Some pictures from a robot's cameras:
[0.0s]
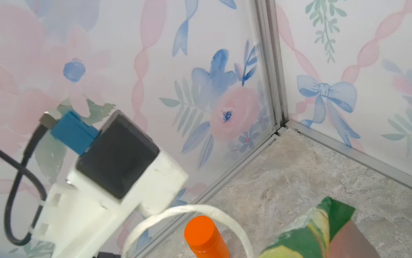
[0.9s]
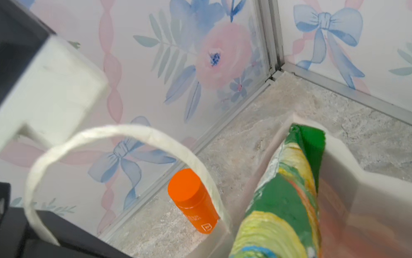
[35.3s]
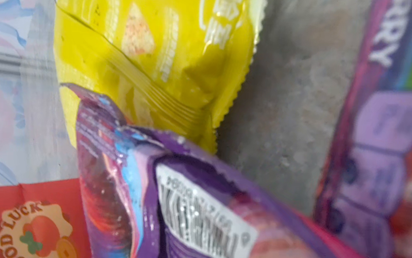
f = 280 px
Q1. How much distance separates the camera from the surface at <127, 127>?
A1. 9.4 cm.

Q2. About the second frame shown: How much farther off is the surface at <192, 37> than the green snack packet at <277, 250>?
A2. 45.0 cm.

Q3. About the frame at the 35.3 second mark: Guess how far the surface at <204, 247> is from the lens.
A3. 6.5 cm.

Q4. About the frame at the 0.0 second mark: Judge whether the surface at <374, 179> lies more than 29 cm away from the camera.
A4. Yes.

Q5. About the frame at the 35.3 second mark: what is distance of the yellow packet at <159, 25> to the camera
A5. 11.4 cm.

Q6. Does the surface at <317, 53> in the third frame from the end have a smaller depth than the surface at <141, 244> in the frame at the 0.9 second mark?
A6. No.

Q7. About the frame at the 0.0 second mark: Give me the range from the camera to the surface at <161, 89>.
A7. 52.8 cm.

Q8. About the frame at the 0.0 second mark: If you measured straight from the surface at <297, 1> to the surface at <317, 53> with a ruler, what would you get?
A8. 9.4 cm.

